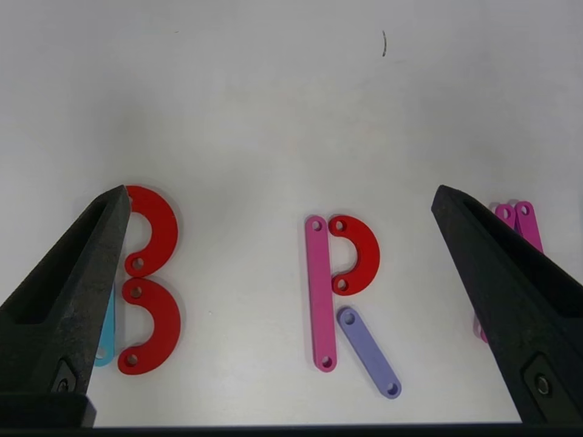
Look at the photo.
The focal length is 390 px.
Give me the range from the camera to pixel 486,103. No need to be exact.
41 cm

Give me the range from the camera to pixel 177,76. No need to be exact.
33 cm

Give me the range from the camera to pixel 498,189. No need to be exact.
40 cm

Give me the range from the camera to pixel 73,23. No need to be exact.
31 cm

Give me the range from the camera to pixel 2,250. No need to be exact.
28 cm

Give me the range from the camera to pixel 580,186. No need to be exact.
43 cm

